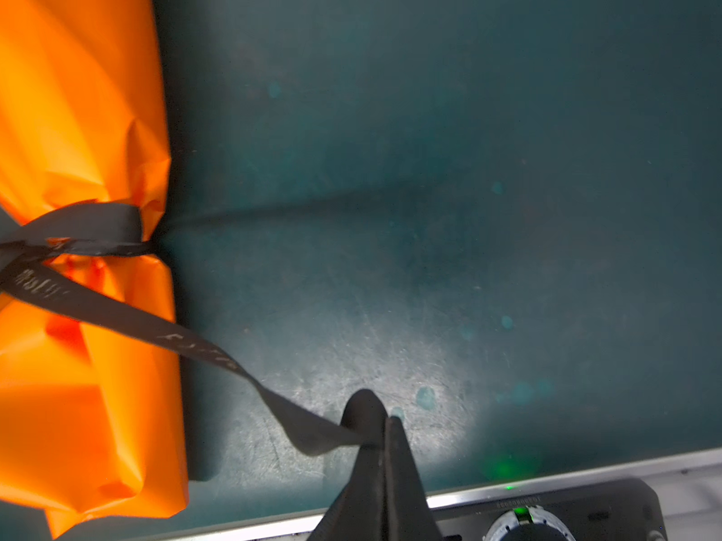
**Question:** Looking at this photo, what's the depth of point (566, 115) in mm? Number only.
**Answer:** 236

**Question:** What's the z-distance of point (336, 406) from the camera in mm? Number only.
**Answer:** 258

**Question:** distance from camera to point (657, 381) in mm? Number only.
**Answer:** 221

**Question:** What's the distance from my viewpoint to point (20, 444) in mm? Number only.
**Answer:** 203

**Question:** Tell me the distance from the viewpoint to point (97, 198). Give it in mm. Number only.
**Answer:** 230

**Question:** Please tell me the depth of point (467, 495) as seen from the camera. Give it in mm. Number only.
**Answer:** 241

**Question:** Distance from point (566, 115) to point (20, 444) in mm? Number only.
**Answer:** 439

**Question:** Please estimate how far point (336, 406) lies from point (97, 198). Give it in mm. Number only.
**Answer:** 233

